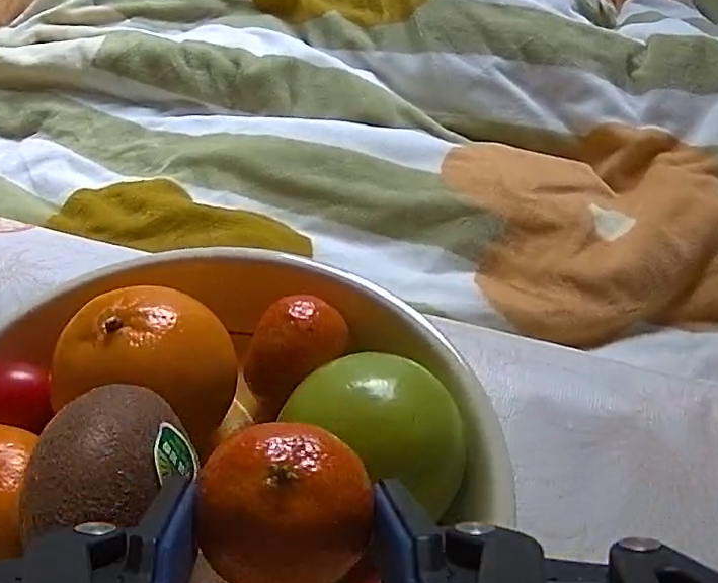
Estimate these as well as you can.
- The surface at (2,361) and the surface at (671,157): how much farther off is the second one?
(A) 37cm (B) 18cm
- A
- Checking: how far is the surface at (688,360) from my camera right now?
(A) 25cm (B) 102cm (C) 50cm
- C
- Tell me the distance from the viewpoint to the surface at (270,569).
(A) 13cm (B) 9cm (C) 6cm (D) 4cm
- A
- Any idea how far the surface at (671,157) is from the surface at (688,360)?
(A) 7cm (B) 21cm (C) 12cm (D) 38cm
- B
- How far is the surface at (102,22) from me, looking through this camera?
(A) 21cm (B) 10cm (C) 43cm (D) 89cm
- D
- In three-dimensional space, how far apart are the surface at (102,22) and the surface at (305,16)?
(A) 39cm (B) 27cm
- B
- distance from the surface at (270,569) to the surface at (2,361)?
(A) 11cm (B) 27cm (C) 17cm
- C
